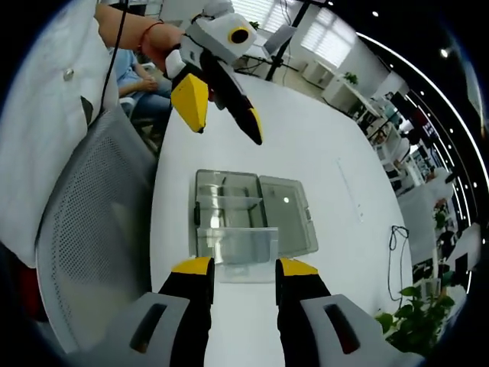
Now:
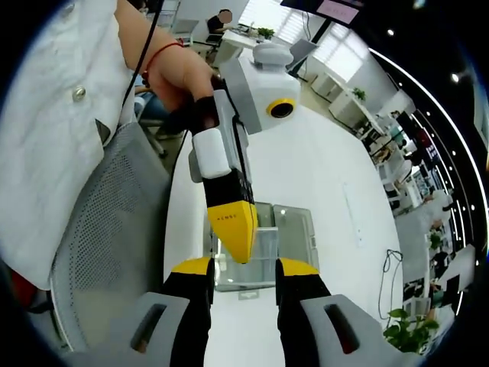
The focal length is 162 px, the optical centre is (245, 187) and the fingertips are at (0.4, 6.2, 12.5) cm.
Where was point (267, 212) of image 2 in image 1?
[252, 183]
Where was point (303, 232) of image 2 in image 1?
[296, 204]
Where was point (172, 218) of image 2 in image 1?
[157, 196]
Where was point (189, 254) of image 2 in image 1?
[175, 235]
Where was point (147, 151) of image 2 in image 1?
[131, 135]
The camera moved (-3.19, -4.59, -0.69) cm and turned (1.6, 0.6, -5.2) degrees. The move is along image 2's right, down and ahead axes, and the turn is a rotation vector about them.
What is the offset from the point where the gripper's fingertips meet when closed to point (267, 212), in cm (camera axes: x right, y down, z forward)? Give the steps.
Match in image 1: (252, 183)
Lens distortion: small
With the camera's turn undone = (252, 183) rotated by (-1.6, -0.6, 5.2) degrees = (250, 188)
Shift in y = 188 - 212 = -24 px
Pixels from centre = 188 - 187 = 1 px
Depth = (focal length · move down - pixels from centre · move ahead) / shift = (162 · (-4.59) - 1 · (-0.69)) / (-24) = (-743.58 - (-0.69)) / (-24) = -742.89 / (-24) = 31.0 cm
Right of the camera = (x - centre x) · depth / focal length = (267 - 245) · 31.0 / 162 = 4.2 cm
Down from the camera = (y - centre y) · depth / focal length = (212 - 187) · 31.0 / 162 = 4.8 cm
From the fingertips = (right, down, depth) - fingertips = (4.2, 4.8, 31.0) - (0.4, 6.2, 12.5) = (3.8, -1.4, 18.5) cm
Between the fingers? no
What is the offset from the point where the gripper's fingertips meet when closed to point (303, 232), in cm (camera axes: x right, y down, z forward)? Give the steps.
Match in image 1: (296, 204)
Lens distortion: too large to triangulate
Depth ≈ 34.2 cm
Right of the camera ≈ 13.4 cm
Down from the camera ≈ 10.2 cm
From the fingertips = (right, down, depth) - fingertips = (13.4, 10.2, 34.2) - (0.4, 6.2, 12.5) = (13.0, 4.0, 21.7) cm
Between the fingers? no
